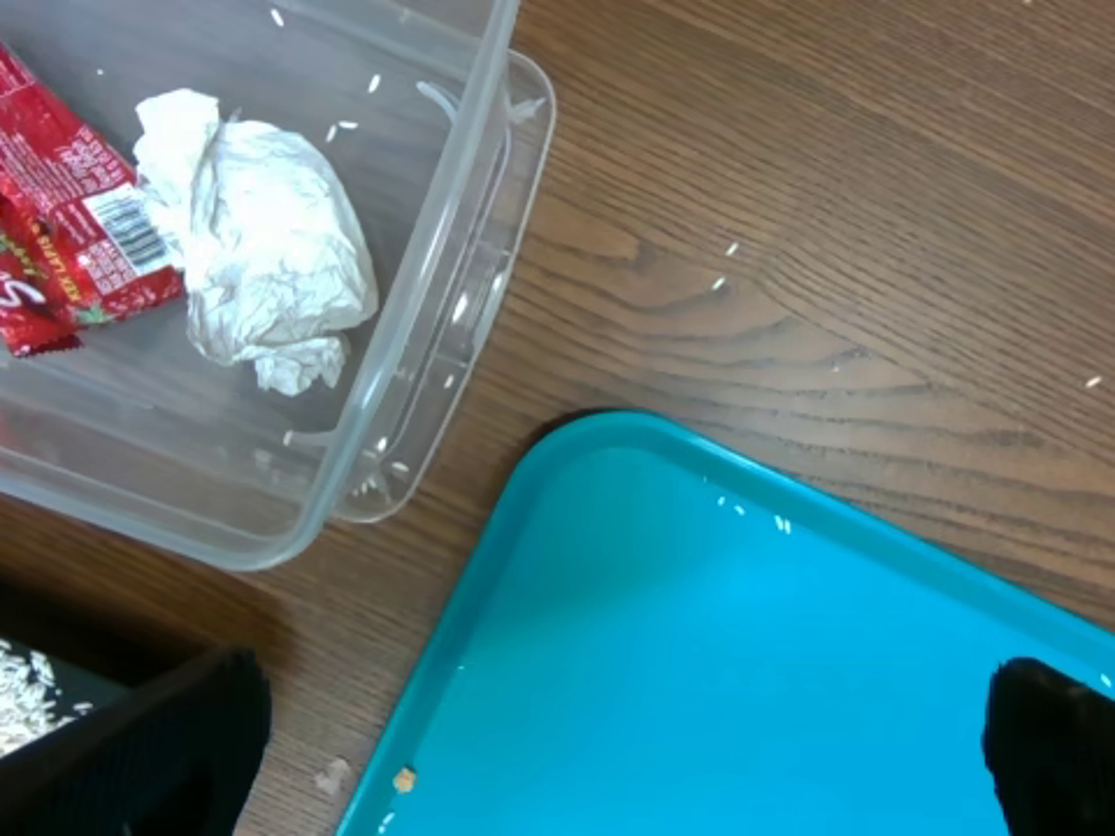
The true width of the napkin ball is 59 millimeters.
Straight-line distance, the red wrapper near (24, 221) to the napkin ball near (282, 233): 74 millimeters.
The actual length of the napkin ball is close to 102 millimeters.
